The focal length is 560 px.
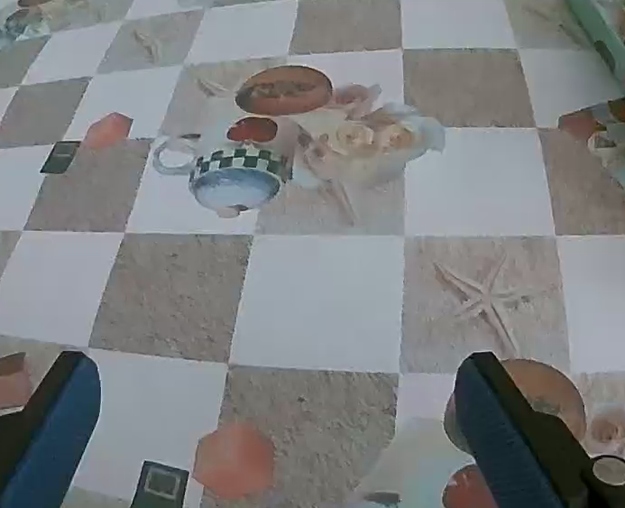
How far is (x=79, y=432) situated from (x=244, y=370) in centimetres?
12.3

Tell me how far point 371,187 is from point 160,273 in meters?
0.104

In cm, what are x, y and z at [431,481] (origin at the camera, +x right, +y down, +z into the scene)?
(4.3, 8.0, 18.1)

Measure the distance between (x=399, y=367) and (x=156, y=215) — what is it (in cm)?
13.9

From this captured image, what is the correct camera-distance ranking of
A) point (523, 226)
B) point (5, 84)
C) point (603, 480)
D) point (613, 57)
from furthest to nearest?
1. point (5, 84)
2. point (613, 57)
3. point (523, 226)
4. point (603, 480)

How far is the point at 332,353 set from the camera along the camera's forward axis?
0.214 meters

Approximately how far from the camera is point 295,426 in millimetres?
201

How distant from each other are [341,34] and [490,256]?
0.556 feet

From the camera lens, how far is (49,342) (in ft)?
0.771

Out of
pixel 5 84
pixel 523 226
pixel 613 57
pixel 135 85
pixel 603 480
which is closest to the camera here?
pixel 603 480

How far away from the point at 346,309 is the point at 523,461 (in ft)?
0.473

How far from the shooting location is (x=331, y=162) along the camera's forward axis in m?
0.262

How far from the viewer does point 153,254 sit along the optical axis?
0.827ft

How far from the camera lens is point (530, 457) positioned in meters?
0.079

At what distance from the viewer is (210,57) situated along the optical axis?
323 millimetres

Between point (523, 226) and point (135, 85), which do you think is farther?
point (135, 85)

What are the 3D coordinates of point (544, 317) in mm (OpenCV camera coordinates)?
(92, 26, 206)

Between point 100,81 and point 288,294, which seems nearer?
point 288,294

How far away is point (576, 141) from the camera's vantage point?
0.808 ft

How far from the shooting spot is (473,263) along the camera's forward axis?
224mm

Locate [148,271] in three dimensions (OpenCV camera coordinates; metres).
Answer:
(-0.075, 0.008, 0.248)

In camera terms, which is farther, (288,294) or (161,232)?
(161,232)

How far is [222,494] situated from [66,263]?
0.141m
